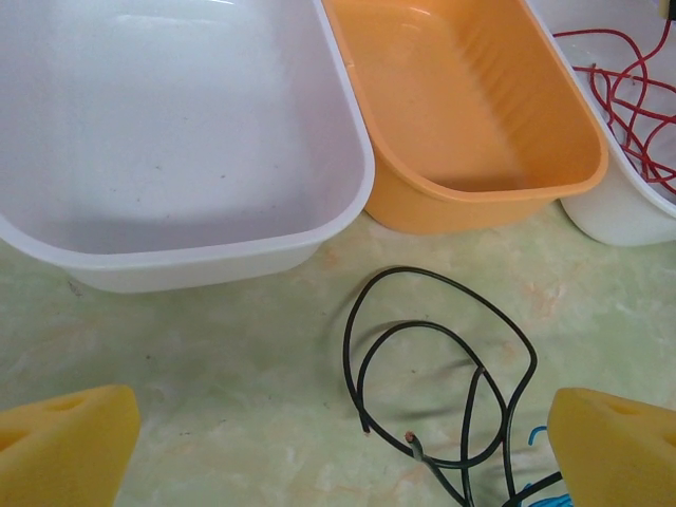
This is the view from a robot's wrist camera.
Operator: Distance, please: fingertips to the orange tub seen at (465, 201).
Robot: 13.8 cm.
